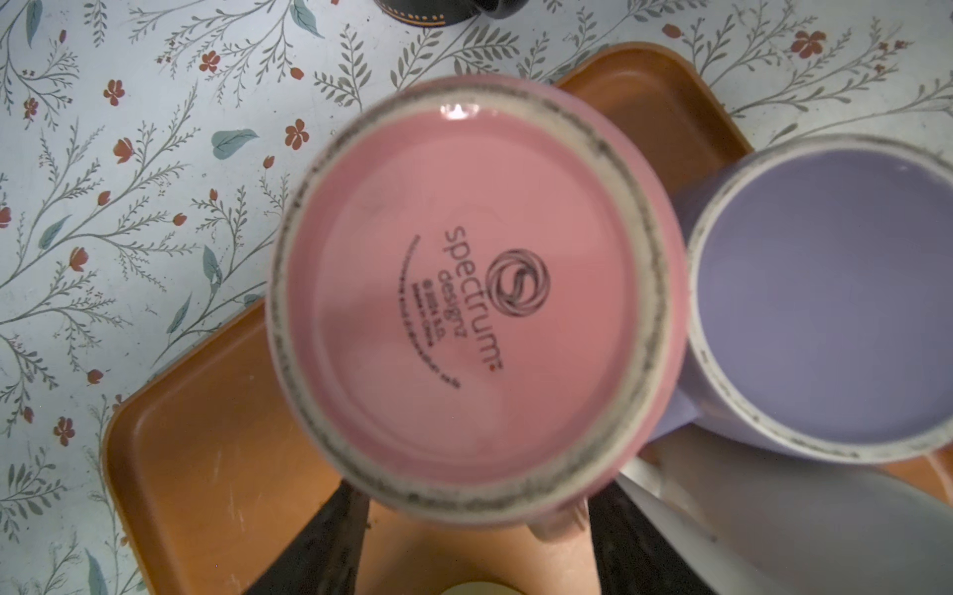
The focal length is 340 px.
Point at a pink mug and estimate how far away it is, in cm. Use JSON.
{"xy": [464, 288], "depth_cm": 6.7}
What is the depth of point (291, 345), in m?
0.07
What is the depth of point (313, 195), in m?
0.07
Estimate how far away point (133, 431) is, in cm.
20.4
